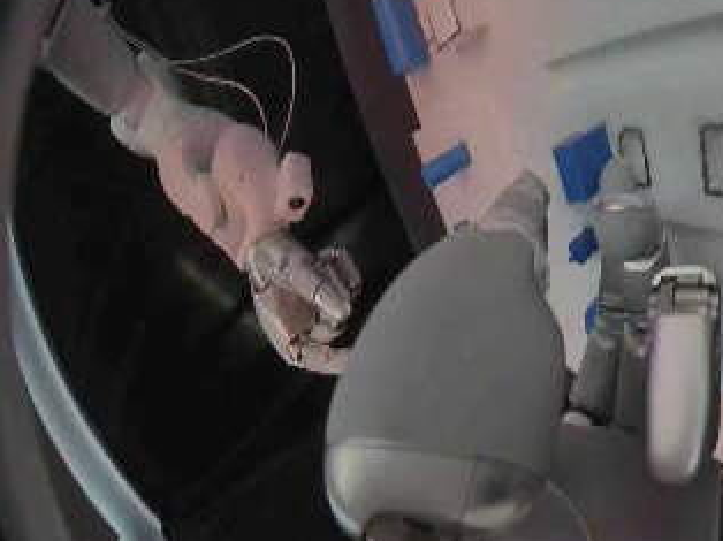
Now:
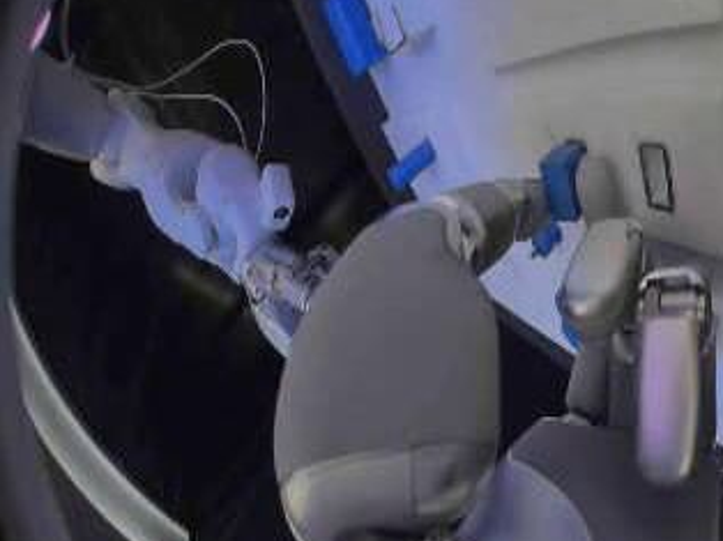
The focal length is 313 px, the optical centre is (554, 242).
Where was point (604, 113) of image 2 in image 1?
[665, 98]
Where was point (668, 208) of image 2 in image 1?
out of view
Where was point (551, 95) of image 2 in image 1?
[609, 85]
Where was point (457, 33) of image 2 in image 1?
[512, 28]
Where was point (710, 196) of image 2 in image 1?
out of view
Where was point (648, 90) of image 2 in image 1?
[711, 73]
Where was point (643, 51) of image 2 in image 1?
[706, 39]
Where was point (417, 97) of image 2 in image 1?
[458, 100]
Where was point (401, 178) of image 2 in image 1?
[435, 174]
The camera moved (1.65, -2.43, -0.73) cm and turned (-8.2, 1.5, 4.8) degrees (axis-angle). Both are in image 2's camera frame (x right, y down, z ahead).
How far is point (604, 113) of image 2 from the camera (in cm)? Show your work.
In image 1: (665, 98)
Lens distortion: too large to triangulate
Depth ≈ 11.0 cm
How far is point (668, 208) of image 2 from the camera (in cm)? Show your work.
In image 1: out of view, so can't triangulate
Depth ≈ 11.2 cm
